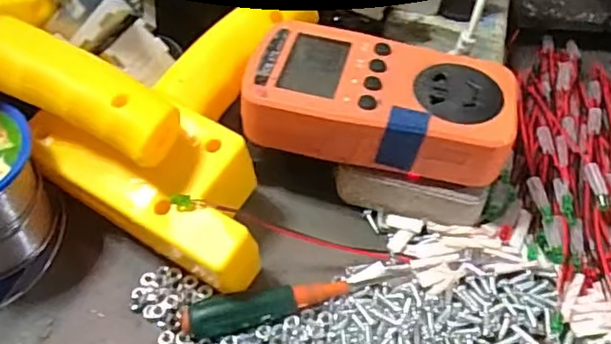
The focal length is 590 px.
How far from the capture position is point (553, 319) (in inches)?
10.69

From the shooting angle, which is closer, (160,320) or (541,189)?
(160,320)

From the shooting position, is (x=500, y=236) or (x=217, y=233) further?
(x=500, y=236)

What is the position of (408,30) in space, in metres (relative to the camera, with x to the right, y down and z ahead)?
(0.064, -0.087, 0.364)

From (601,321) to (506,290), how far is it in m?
0.044

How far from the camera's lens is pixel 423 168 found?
279 mm

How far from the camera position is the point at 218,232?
0.247m

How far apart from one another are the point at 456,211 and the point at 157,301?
0.149 meters

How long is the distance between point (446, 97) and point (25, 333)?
8.57 inches

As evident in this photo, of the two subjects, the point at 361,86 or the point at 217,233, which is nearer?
the point at 217,233

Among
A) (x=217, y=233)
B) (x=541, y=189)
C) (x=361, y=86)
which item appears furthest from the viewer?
(x=541, y=189)

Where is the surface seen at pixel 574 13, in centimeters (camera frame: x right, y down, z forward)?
(19.2, -11.3, 42.0)

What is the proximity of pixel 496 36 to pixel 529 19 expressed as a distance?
60 millimetres

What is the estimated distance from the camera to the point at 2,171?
0.243m

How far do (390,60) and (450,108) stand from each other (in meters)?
0.041

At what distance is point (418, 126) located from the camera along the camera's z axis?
264 mm

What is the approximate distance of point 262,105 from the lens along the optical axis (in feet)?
0.887

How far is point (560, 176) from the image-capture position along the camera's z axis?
322mm

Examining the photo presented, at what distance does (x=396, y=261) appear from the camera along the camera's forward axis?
0.286m

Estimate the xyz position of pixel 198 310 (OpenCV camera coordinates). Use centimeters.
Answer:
(-4.7, 6.0, 25.7)

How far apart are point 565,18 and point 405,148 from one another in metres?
0.220

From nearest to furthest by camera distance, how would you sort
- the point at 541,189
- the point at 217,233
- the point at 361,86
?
1. the point at 217,233
2. the point at 361,86
3. the point at 541,189

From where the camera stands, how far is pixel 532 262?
0.951ft
